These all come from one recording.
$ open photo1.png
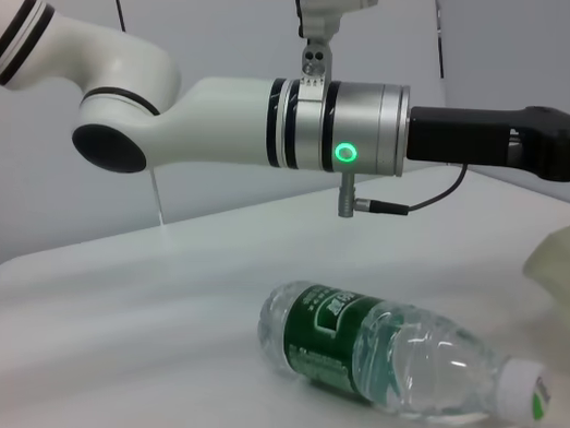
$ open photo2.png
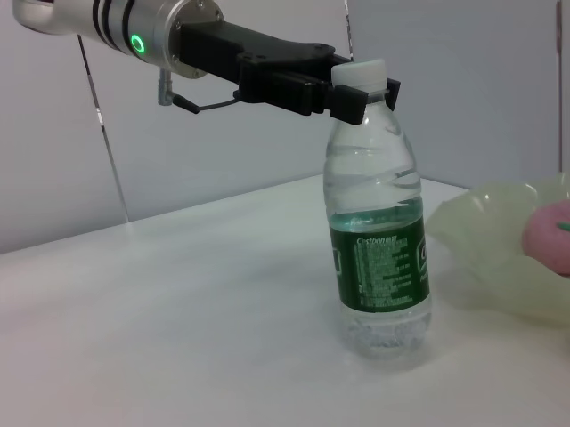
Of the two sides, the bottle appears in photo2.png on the right.
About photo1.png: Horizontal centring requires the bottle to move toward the left.
